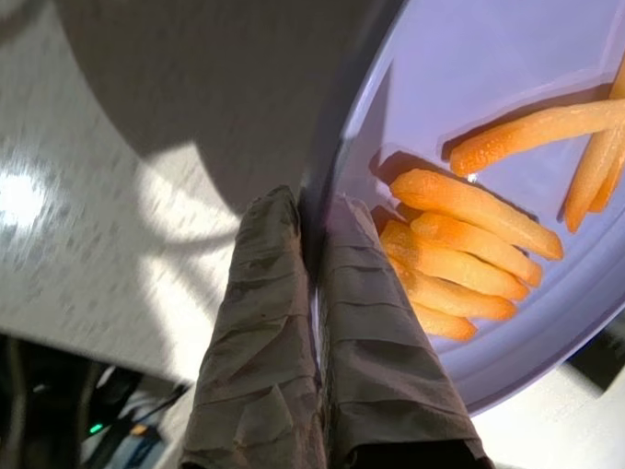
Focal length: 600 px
Need depth of the surface at (0, 38) from the camera.
[A] 31.8 cm
[B] 15.8 cm
Answer: B
Where along the depth axis is the surface at (131, 75), counting from the camera?
[A] 18.6 cm
[B] 12.6 cm
Answer: A
How far off is the surface at (467, 222) from whoever took this picture?
[A] 34.9 cm
[B] 8.2 cm
[C] 16.9 cm
Answer: C
Could you estimate how far the surface at (185, 63) is from the camera?
[A] 40.4 cm
[B] 19.5 cm
Answer: B
Can you tell how far the surface at (48, 231) is from the camera?
[A] 9.5 cm
[B] 19.0 cm
[C] 4.7 cm
[D] 37.9 cm
Answer: B
What's the length of the vector from the surface at (160, 113) to the surface at (0, 38)?
[A] 3.0 cm
[B] 10.1 cm
[C] 5.5 cm
Answer: C
